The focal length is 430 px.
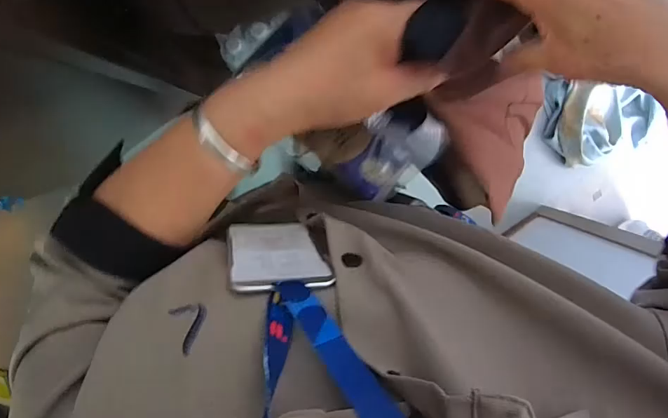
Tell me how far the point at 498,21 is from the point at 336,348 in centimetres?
19.1

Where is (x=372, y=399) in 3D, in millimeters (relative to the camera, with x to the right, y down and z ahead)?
(17, 77, 164)

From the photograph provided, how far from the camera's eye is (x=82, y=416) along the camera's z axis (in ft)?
0.501

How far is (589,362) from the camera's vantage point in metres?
0.175

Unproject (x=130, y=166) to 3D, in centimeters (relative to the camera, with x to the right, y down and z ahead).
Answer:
(-12.9, -2.6, 25.3)

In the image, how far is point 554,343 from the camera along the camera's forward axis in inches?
7.27

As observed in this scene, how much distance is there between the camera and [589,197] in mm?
1416

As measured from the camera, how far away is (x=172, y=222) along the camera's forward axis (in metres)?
0.249

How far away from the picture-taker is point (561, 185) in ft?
4.603

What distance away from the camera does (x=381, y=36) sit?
0.227 m

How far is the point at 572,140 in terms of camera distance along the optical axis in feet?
4.204

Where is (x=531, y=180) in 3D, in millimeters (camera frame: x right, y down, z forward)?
(682, -87, 1383)

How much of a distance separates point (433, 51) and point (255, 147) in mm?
115

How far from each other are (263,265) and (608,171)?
1593 mm

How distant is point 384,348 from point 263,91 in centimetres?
15.1

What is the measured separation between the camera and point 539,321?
0.194 meters
